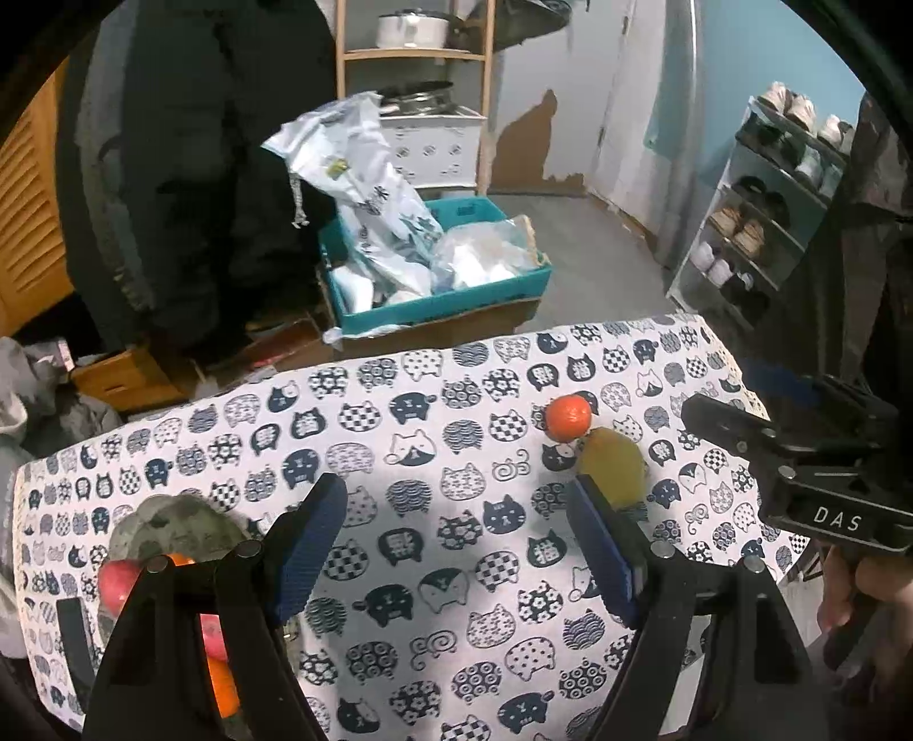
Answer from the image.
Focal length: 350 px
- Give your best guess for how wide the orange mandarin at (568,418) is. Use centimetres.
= 4.8
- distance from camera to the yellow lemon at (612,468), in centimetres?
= 29.0
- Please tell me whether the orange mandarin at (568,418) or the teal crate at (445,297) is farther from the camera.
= teal crate
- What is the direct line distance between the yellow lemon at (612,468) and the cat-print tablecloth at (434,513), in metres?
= 0.166
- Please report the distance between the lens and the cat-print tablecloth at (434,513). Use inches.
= 11.5
